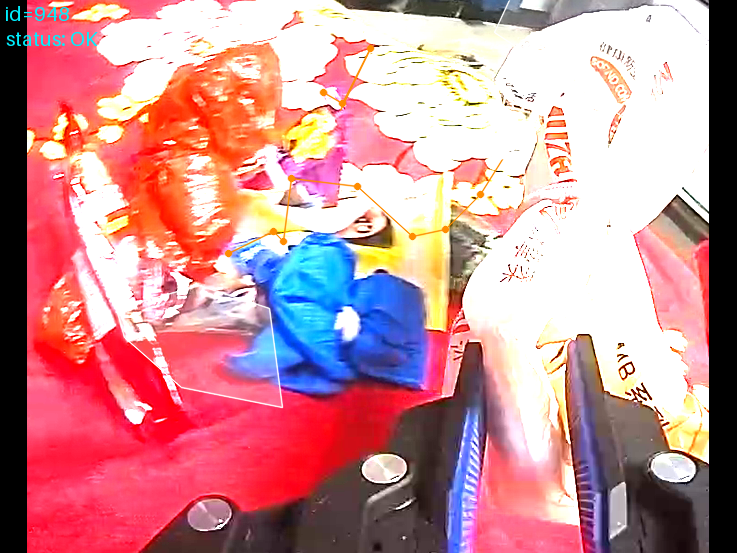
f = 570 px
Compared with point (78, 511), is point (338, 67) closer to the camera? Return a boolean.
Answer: False
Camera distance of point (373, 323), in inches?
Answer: 8.8 in
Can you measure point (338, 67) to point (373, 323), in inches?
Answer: 9.1 in
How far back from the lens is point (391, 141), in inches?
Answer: 13.8 in
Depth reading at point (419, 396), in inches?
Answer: 8.8 in
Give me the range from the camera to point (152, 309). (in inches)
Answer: 6.6 in
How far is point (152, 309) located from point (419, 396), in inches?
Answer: 4.3 in
